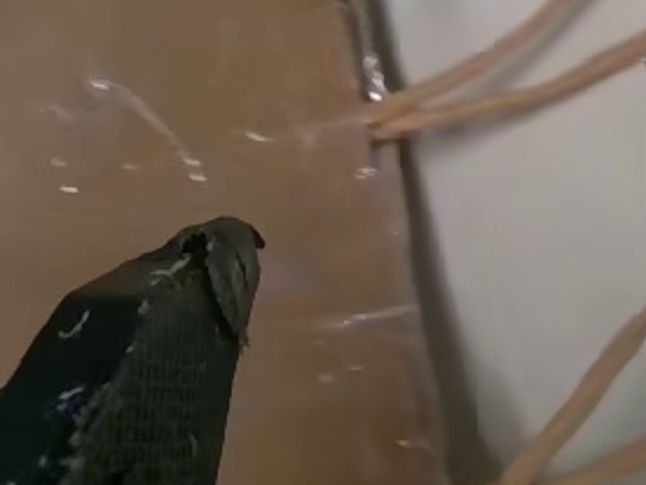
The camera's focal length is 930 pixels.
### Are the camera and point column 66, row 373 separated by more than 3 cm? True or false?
true

